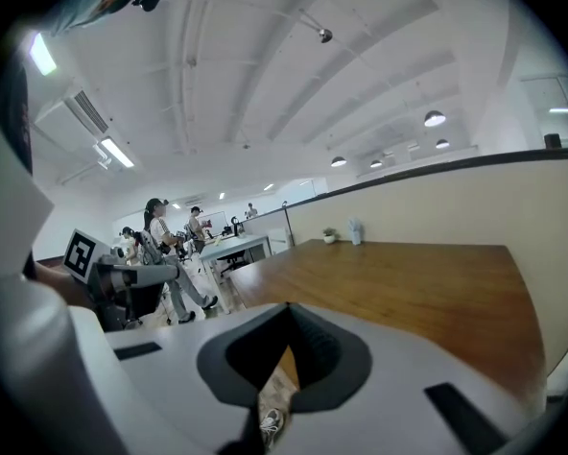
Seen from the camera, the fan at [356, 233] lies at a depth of 630 millimetres.
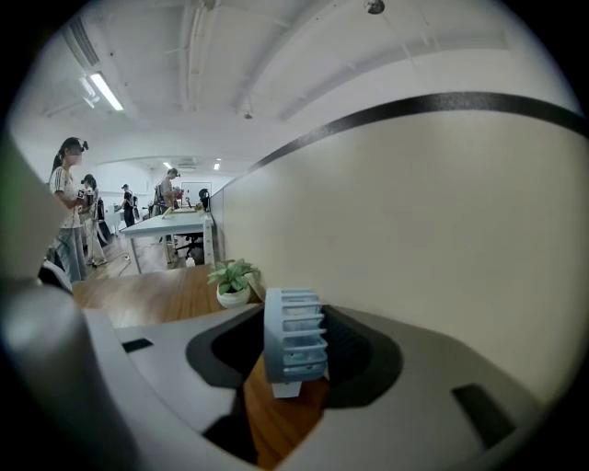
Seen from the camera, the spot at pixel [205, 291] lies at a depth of 269 millimetres.
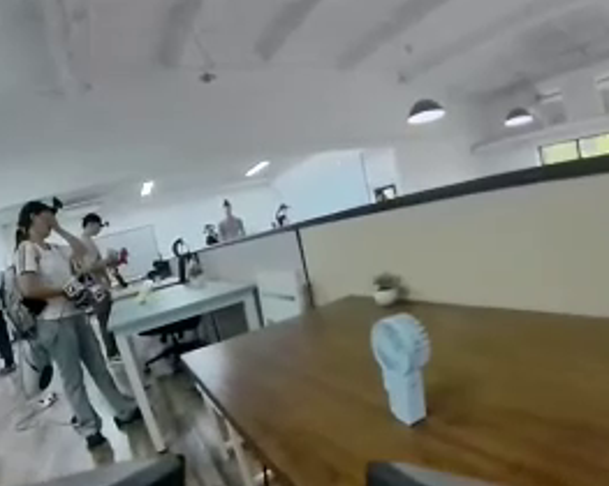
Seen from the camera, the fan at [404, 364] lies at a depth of 375 millimetres.
